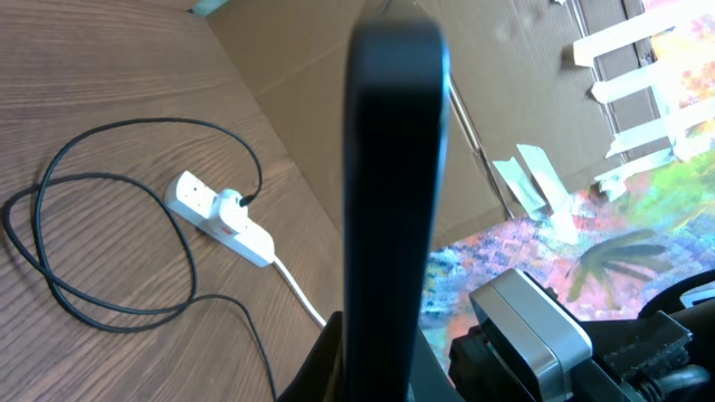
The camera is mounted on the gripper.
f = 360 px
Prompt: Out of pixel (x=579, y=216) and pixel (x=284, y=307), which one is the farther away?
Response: Pixel (x=579, y=216).

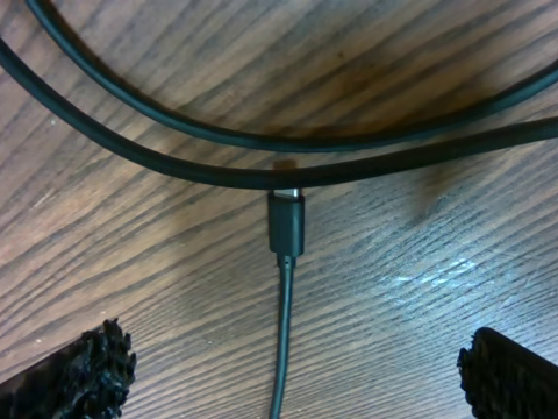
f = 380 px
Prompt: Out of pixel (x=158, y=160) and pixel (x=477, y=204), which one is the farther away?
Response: Pixel (x=477, y=204).

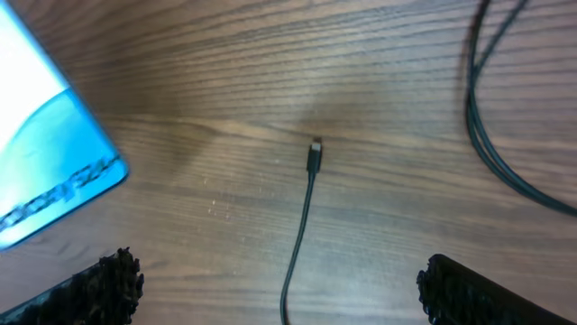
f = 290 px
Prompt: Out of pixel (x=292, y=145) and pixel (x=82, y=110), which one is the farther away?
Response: Pixel (x=292, y=145).

